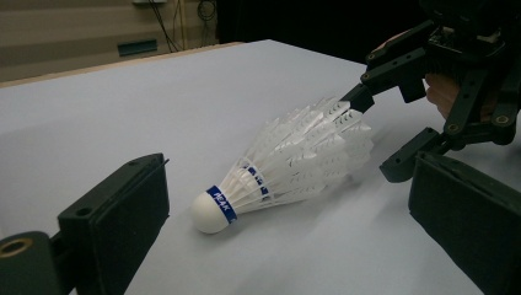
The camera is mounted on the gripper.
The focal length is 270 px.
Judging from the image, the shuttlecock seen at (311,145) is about 12.7 centimetres long.
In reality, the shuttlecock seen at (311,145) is 5.2 centimetres wide.
